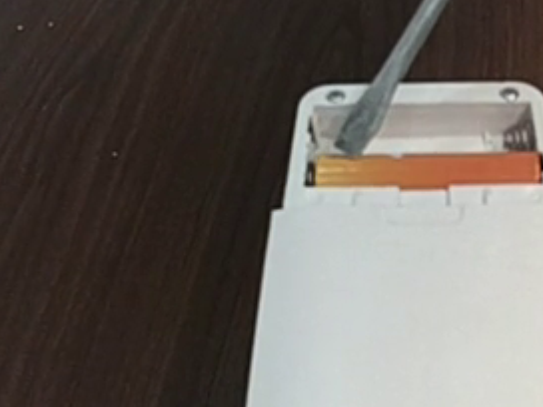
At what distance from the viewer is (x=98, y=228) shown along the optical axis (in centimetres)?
37.2

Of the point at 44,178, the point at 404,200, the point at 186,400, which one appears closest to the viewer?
the point at 404,200

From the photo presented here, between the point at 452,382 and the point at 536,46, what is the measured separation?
30.4cm

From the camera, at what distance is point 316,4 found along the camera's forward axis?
42.7cm

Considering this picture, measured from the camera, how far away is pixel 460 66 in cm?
35.7

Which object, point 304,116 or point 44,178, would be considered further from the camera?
point 44,178

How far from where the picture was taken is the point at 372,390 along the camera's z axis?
0.315 ft

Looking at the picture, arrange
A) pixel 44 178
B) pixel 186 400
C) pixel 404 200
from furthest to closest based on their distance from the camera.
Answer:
pixel 44 178
pixel 186 400
pixel 404 200

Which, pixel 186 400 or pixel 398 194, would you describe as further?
pixel 186 400

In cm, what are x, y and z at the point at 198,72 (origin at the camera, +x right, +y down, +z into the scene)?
(-4.7, -8.2, 42.2)

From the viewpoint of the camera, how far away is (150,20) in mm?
474

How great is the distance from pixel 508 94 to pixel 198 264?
0.744 ft

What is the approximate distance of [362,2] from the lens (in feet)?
1.36

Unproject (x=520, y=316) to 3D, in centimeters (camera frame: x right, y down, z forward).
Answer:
(3.8, 1.8, 9.8)

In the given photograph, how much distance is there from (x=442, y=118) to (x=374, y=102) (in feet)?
0.05

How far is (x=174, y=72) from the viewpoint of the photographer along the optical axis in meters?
0.43

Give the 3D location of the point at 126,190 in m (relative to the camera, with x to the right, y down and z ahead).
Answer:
(-0.083, -0.007, 0.382)

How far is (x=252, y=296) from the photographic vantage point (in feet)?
1.04

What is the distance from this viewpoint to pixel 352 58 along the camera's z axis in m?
0.39

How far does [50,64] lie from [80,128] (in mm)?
88

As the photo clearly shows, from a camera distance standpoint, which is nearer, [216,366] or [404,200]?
[404,200]

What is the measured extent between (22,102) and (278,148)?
0.718 ft
